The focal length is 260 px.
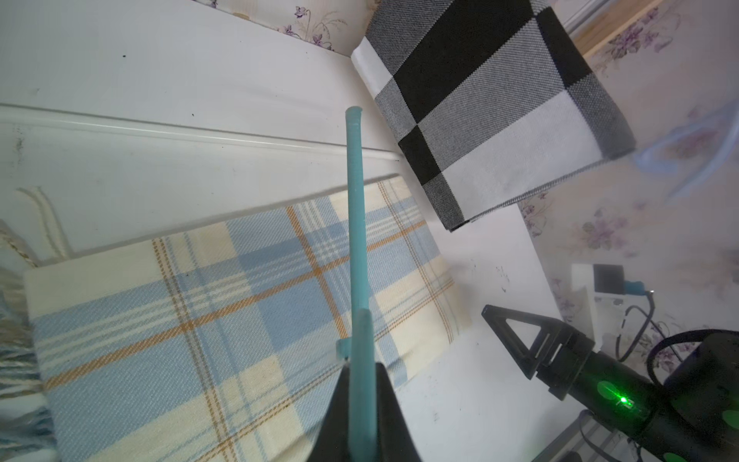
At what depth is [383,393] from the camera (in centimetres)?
7.6

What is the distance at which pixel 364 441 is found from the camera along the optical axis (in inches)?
2.42

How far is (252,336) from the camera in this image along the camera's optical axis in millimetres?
256

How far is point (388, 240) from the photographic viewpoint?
0.392 meters

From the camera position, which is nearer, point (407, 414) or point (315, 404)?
point (315, 404)

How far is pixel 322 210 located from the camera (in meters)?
0.349

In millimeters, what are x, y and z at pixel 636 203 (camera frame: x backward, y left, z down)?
(-538, -565, -48)

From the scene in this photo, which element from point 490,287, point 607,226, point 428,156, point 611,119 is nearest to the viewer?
point 611,119

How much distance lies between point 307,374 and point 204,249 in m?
0.158

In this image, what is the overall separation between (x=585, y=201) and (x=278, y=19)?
0.742 meters

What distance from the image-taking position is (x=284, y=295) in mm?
283

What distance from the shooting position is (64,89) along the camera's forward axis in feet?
0.853

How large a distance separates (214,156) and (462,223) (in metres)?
0.355

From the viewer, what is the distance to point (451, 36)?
28.3cm

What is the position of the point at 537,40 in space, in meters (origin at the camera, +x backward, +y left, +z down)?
(-0.251, -0.167, -0.171)

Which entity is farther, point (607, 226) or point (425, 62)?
point (607, 226)

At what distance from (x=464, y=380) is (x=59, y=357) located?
0.435m
